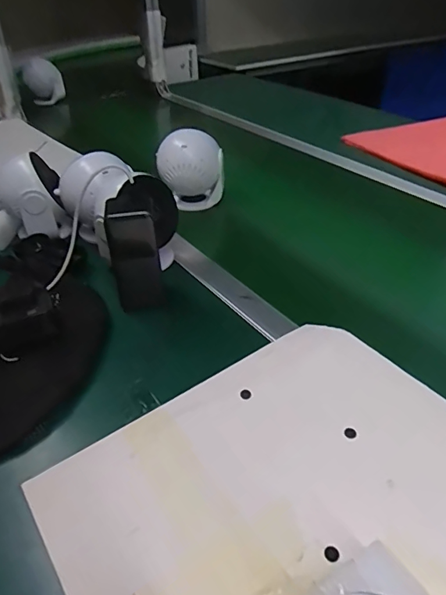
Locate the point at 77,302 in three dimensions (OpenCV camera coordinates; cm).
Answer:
(-16.9, 0.6, 53.7)

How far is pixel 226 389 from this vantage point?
0.458m

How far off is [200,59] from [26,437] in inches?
75.56

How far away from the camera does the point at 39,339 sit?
1.641ft

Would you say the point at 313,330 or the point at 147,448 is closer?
the point at 147,448

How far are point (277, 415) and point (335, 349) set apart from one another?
0.103 m

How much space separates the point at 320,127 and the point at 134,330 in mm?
1026

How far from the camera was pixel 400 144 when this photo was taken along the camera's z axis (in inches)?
39.14

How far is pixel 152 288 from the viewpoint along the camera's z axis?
0.581 m

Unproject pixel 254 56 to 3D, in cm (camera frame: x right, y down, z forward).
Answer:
(14.8, -111.8, 213.8)

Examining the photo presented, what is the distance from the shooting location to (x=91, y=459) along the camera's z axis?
40.3 cm

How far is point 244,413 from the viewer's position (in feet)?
1.435

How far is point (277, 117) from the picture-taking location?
138.4 centimetres

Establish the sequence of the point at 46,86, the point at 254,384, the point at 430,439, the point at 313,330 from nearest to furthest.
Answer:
1. the point at 430,439
2. the point at 254,384
3. the point at 313,330
4. the point at 46,86

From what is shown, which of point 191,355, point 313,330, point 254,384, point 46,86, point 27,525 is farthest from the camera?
point 46,86

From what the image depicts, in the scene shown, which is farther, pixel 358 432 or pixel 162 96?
pixel 162 96

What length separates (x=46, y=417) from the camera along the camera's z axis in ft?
1.433

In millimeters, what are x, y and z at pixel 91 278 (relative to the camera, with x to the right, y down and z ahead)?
(-163, -23, 573)

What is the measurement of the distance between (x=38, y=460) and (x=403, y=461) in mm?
311

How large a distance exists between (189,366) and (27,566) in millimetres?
273

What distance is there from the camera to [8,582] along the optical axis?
326 millimetres

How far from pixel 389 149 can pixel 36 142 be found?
2.595 feet

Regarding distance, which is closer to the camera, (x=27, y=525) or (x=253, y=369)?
(x=27, y=525)
